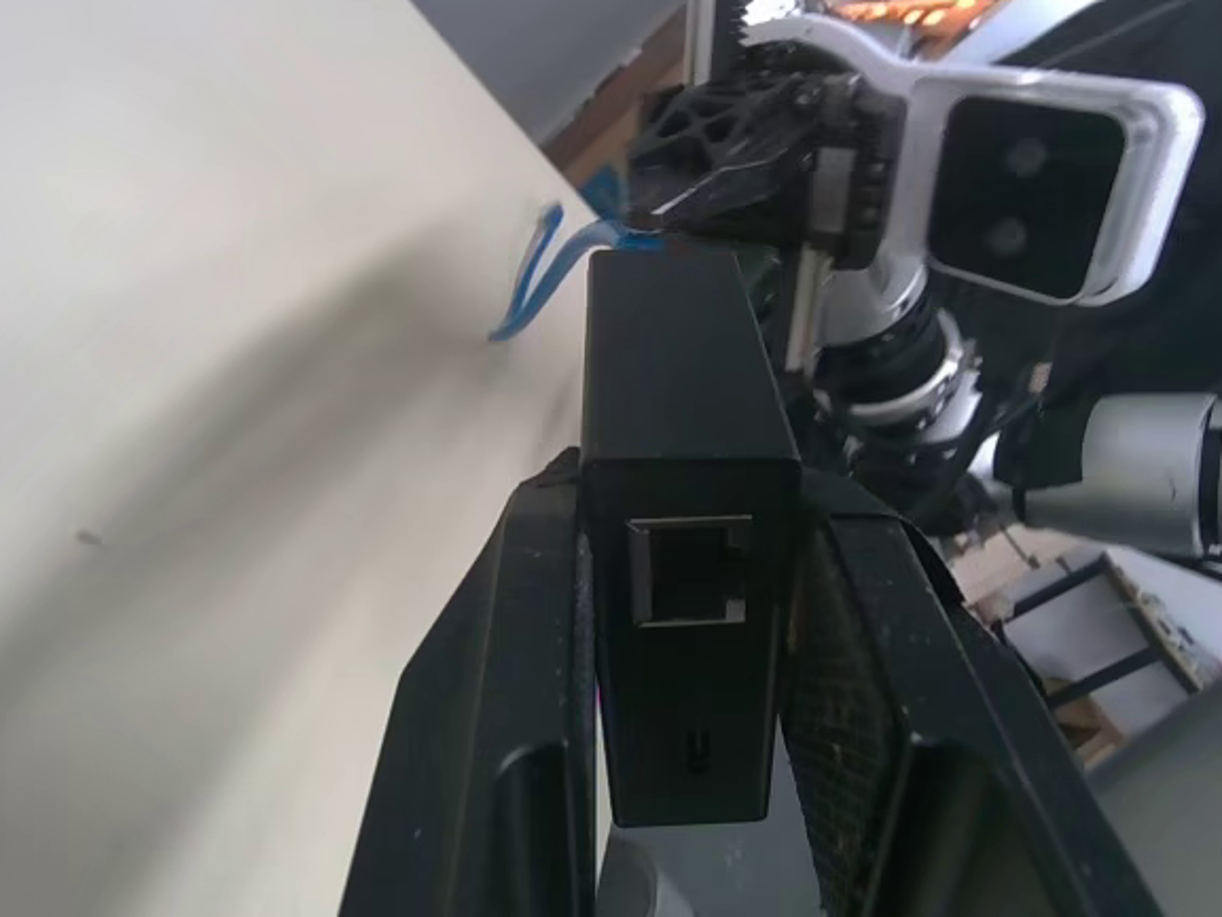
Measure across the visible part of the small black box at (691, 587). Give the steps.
Actual size: about 7.4 cm
Opposite edges: (691, 253), (691, 822)
Size in pixels = 822 - 253 = 569 px
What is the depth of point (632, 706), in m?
0.090
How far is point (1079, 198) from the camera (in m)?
0.162
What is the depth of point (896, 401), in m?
0.339
